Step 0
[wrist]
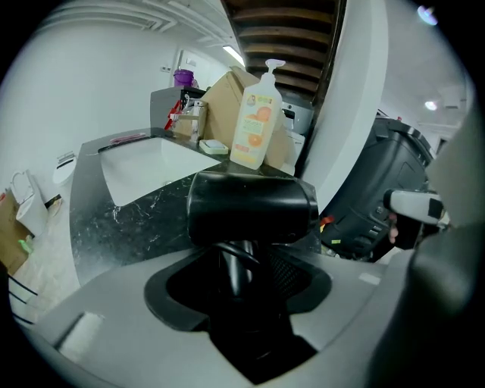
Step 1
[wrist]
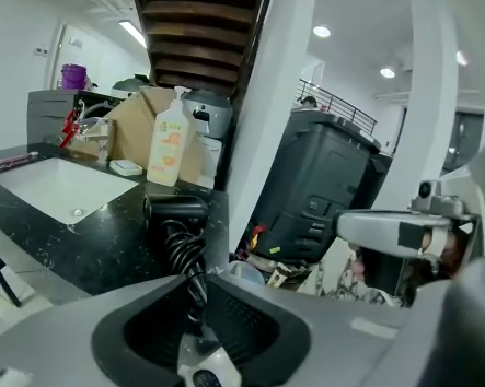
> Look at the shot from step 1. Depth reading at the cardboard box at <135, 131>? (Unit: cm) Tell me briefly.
About 48.5 cm.
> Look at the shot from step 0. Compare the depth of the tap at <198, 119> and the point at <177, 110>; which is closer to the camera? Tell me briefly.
The tap at <198, 119>, by the look of it.
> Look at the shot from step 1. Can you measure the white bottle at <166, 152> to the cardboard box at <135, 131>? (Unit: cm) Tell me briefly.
~18.4 cm
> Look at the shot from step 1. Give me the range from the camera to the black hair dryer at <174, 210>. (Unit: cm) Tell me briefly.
26.5 cm from the camera.
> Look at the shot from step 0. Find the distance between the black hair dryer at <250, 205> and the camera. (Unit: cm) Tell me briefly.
It's roughly 8.2 cm from the lens.
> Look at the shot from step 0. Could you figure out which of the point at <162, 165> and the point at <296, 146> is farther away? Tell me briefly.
The point at <296, 146> is farther.
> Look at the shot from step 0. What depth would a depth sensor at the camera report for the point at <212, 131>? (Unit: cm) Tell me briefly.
It's 44.8 cm away.
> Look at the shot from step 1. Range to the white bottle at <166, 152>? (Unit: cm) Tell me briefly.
45.1 cm from the camera.
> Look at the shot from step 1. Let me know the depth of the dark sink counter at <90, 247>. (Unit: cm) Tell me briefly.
17.7 cm.
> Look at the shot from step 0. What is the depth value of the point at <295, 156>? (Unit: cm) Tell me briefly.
The point at <295, 156> sits about 89.9 cm away.
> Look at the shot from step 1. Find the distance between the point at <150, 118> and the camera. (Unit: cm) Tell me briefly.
Approximately 46.0 cm.
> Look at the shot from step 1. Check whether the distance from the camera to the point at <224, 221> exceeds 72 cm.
no
